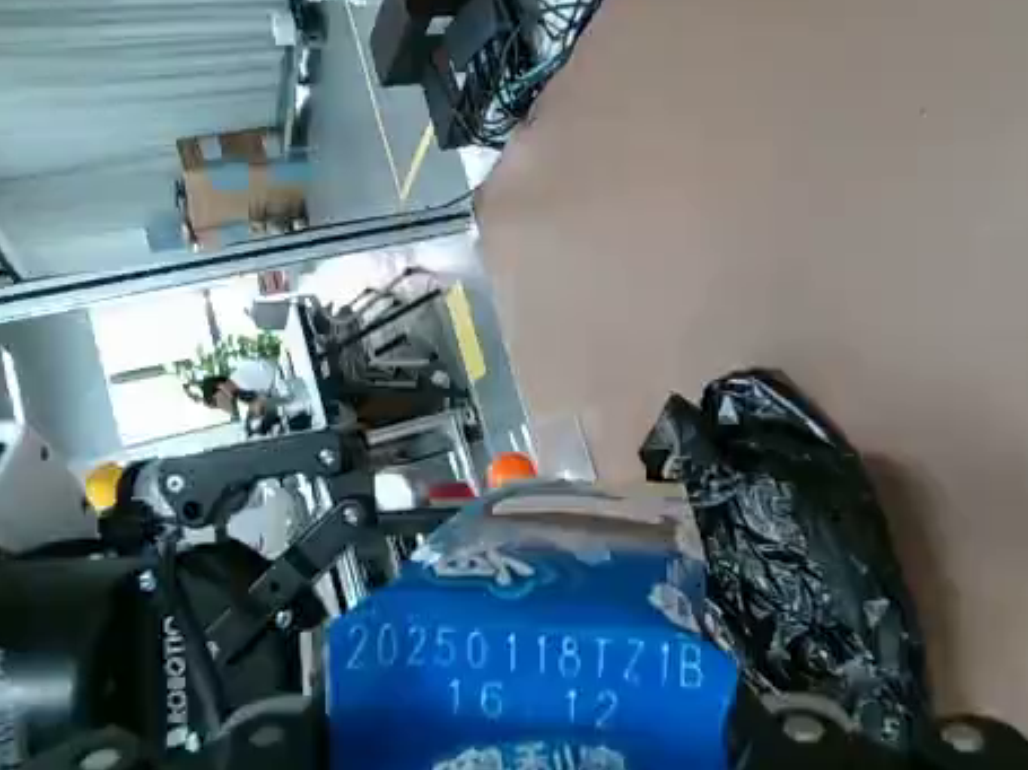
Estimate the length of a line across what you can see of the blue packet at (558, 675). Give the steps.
Actual span: about 5.5 cm
Opposite edges: (328, 675), (735, 675)
Span in the image = 735 - 328 = 407 px
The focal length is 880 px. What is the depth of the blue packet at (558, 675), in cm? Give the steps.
Depth = focal length * actual span / span in the image = 880 * 5.5 / 407 = 11.9 cm
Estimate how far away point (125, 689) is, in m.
0.216
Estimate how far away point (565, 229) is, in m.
1.158
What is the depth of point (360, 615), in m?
0.119
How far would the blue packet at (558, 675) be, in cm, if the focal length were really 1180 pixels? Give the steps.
Depth = focal length * actual span / span in the image = 1180 * 5.5 / 407 = 15.9 cm
